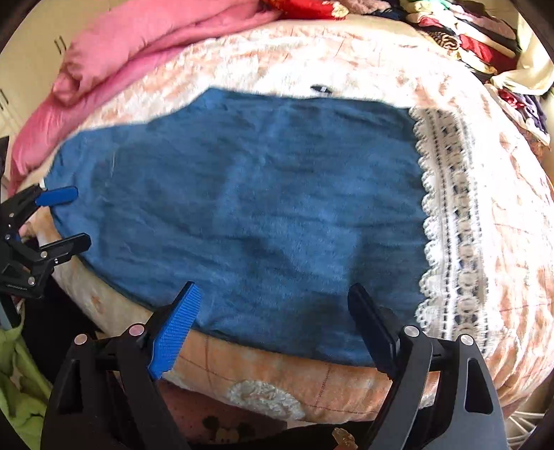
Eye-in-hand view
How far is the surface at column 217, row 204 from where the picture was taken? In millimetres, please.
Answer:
~144 millimetres
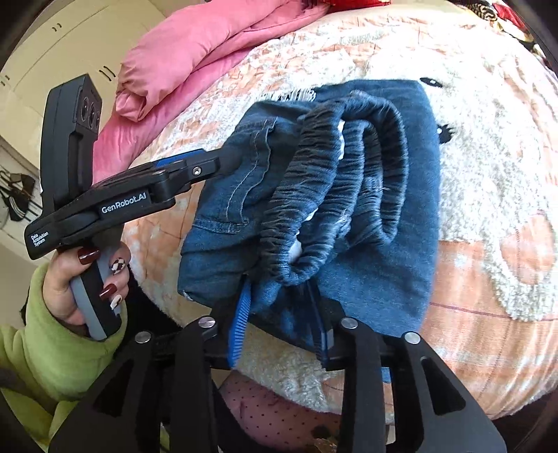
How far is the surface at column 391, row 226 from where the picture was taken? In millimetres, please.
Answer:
~107 millimetres
